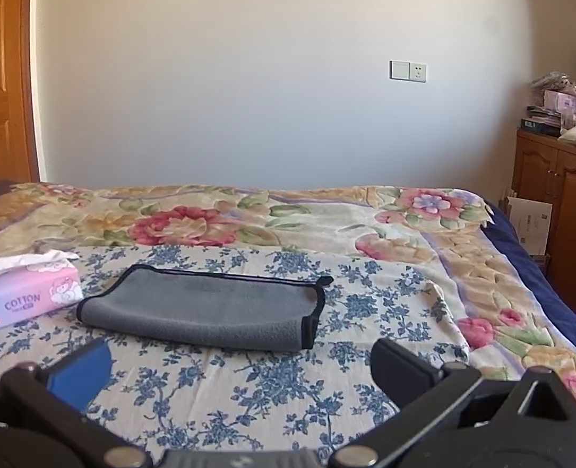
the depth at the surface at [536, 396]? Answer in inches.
Close to 2.9 inches.
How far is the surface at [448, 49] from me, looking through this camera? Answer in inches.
That's 61.5 inches.
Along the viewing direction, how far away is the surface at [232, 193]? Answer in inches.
It's roughly 41.8 inches from the lens.
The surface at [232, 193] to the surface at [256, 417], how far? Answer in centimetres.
Best guess: 79.5 centimetres.
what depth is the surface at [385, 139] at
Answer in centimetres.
173.7 centimetres.
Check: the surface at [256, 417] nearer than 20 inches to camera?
Yes
